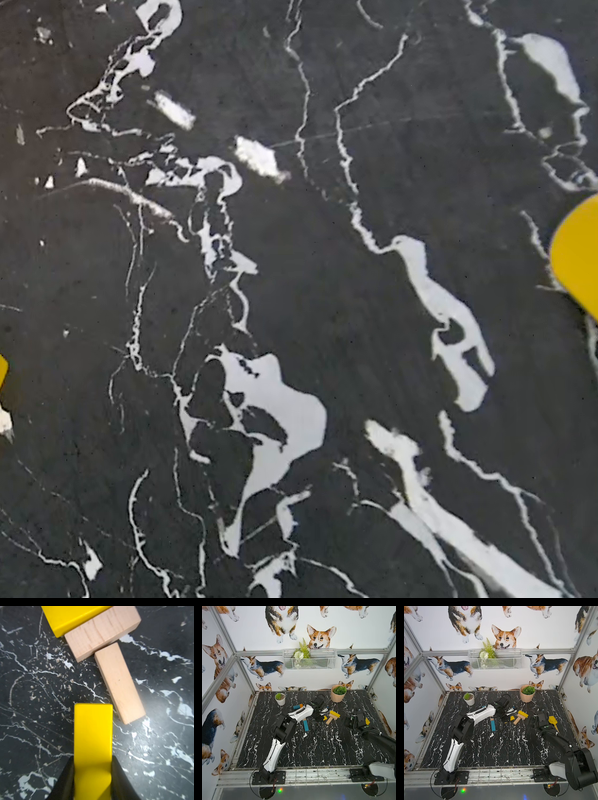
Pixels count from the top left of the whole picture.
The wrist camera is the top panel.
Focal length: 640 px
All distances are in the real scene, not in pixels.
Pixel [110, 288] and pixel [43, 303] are 2.3 centimetres apart.
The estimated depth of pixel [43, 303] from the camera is 20.5 centimetres.
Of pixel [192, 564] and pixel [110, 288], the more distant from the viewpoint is pixel [110, 288].
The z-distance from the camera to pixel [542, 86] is 24.4 centimetres.
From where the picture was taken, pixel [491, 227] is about 22.4 centimetres away.
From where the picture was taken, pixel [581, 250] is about 21.5 centimetres away.
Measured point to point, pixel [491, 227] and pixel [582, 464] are 6.7 centimetres apart.
